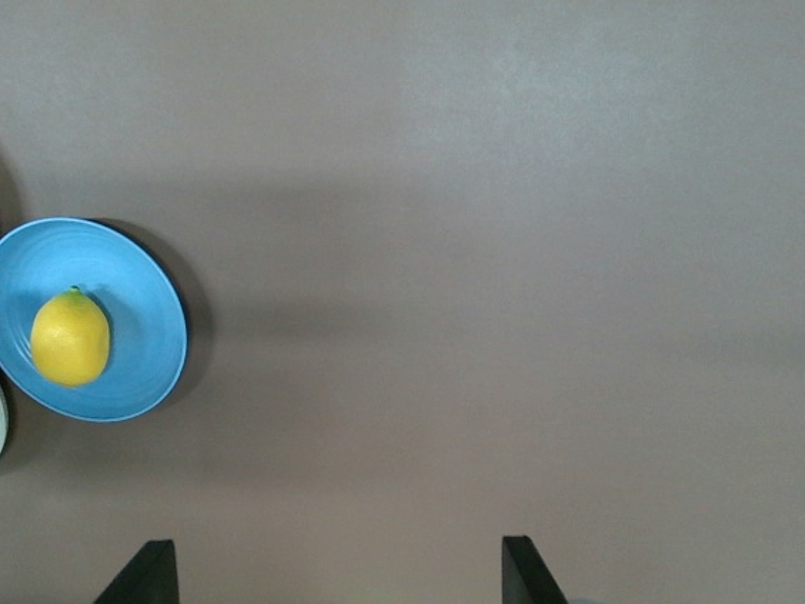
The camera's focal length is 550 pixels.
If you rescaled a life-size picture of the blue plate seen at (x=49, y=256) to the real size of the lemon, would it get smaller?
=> yes
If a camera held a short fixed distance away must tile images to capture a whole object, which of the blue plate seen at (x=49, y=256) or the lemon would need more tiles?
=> the blue plate
